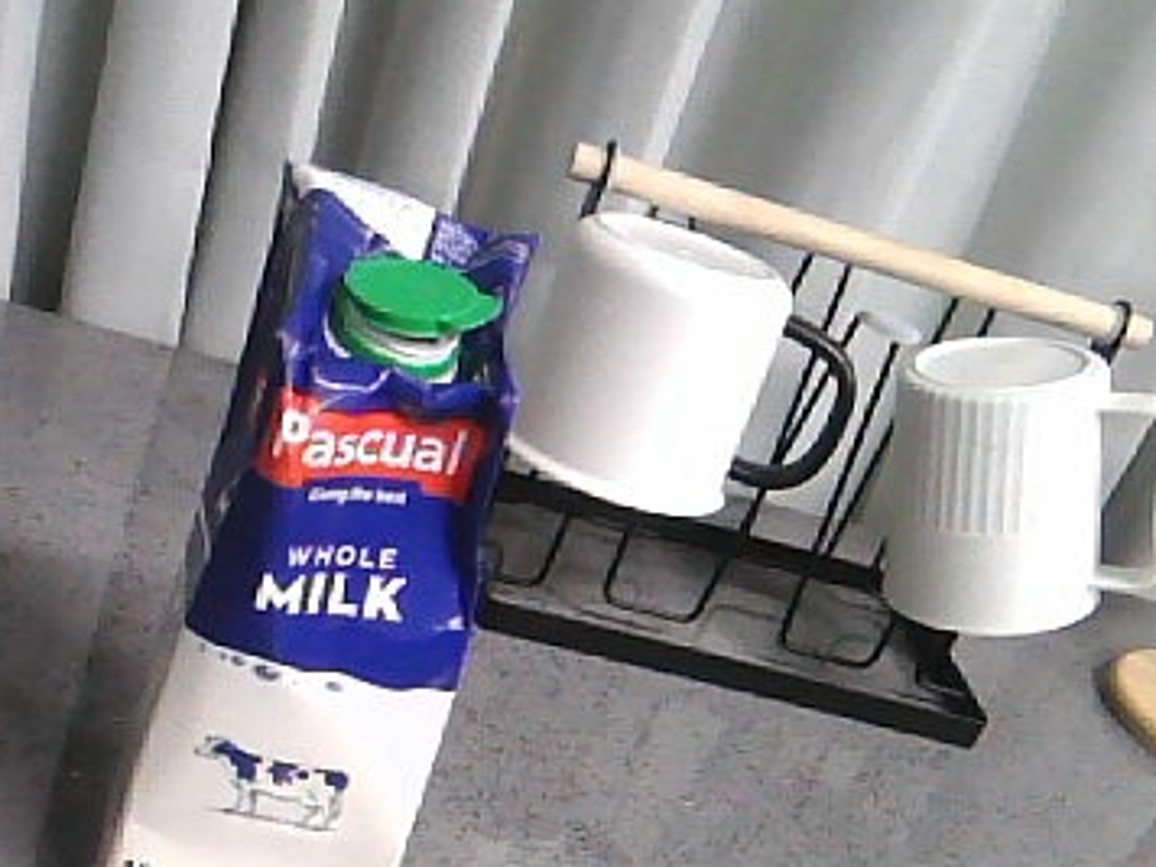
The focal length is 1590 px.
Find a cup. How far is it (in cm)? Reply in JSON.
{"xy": [992, 511], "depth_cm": 60.3}
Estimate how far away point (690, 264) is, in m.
0.56
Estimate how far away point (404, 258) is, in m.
0.37
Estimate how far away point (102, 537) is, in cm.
59.7
